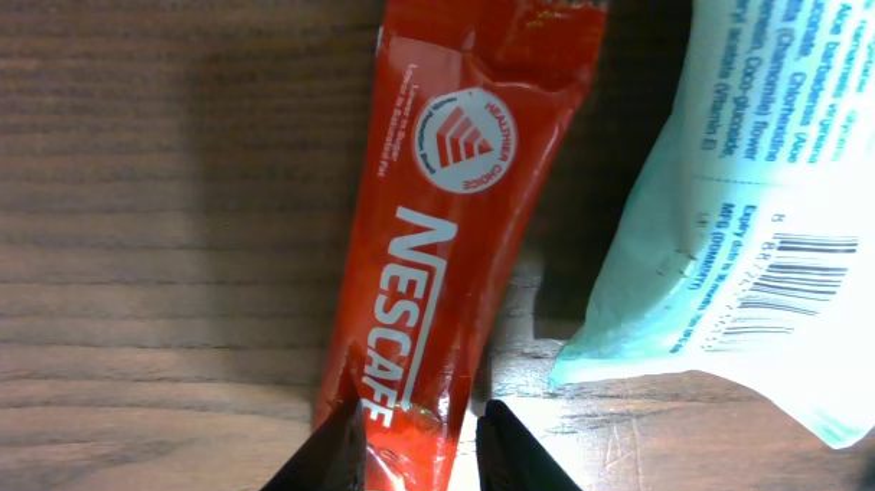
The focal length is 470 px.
Look at the red snack bag located at 486,59: is the packet located at 733,293 to its left or its right in the photo?
1. left
2. right

2

Is the packet located at 733,293 down or up from the red snack bag located at 486,59, going by the image?
1. up
2. down

2

